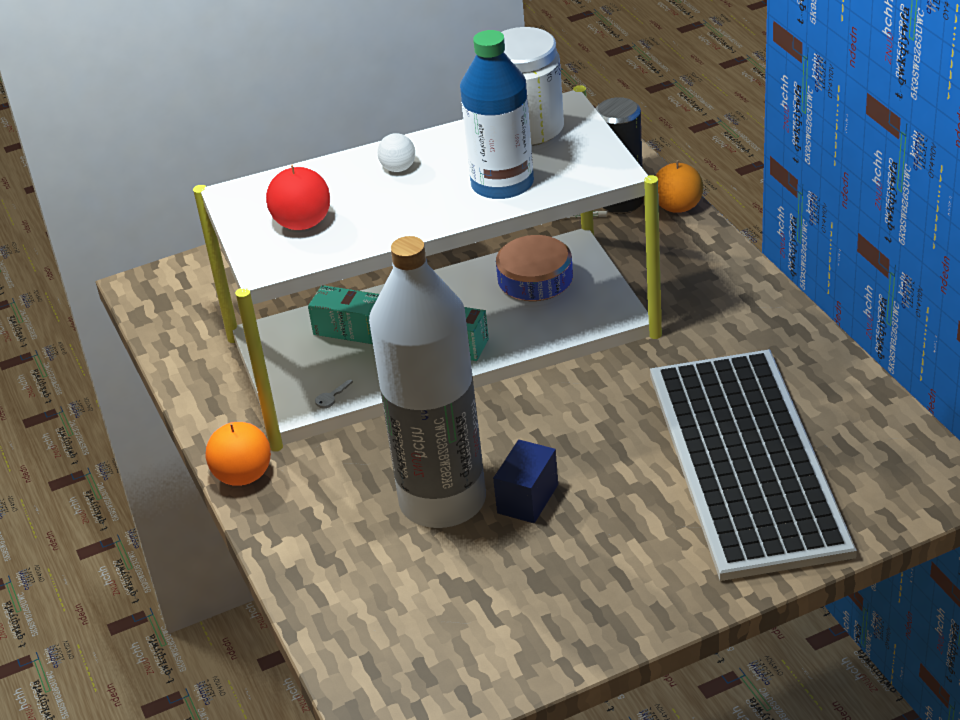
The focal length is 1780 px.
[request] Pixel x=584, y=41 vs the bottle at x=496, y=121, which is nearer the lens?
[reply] That would be the bottle at x=496, y=121.
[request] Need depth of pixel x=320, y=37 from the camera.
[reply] 7.8 ft, roughly.
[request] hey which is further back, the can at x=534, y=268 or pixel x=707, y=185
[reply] Pixel x=707, y=185 is farther.
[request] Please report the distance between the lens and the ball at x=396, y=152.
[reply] 6.0 ft or so.
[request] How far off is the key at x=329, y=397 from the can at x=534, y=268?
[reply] I'd say 0.9 ft.
